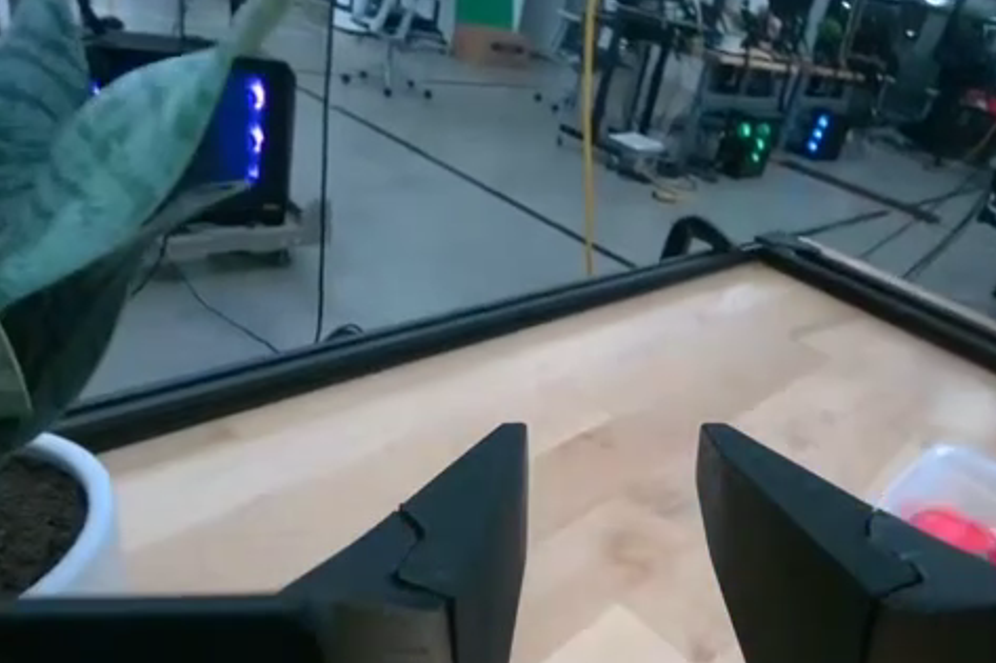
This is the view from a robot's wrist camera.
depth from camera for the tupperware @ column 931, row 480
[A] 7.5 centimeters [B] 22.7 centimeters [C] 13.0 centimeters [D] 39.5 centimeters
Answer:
D
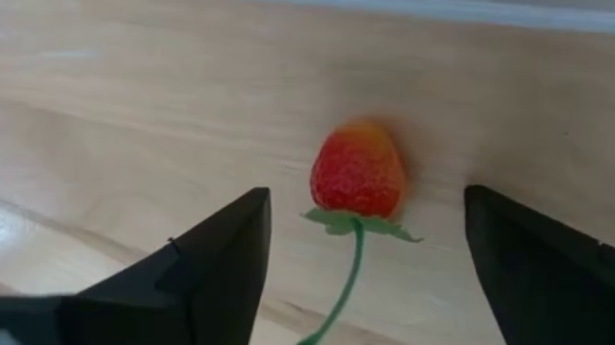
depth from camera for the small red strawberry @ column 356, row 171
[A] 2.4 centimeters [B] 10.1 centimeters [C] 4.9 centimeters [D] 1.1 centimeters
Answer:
B
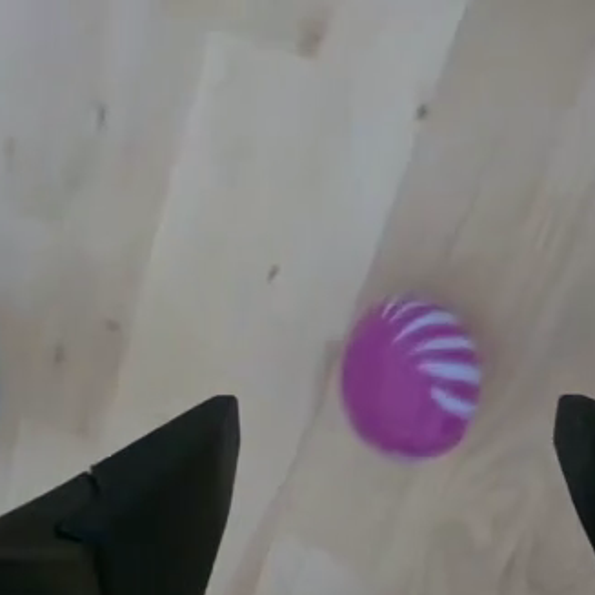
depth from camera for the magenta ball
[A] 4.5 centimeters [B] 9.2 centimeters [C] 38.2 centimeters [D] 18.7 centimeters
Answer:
D
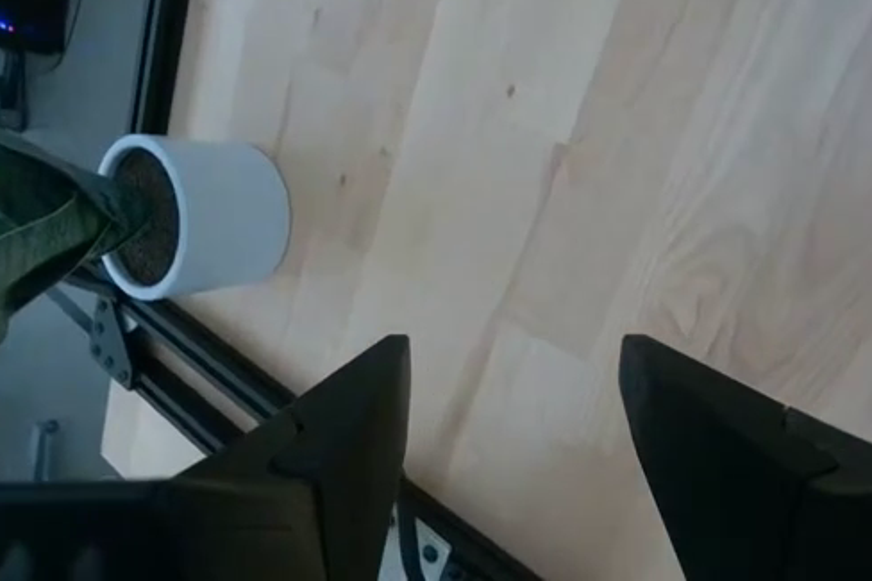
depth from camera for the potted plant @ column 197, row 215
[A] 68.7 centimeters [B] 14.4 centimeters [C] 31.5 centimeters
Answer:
C
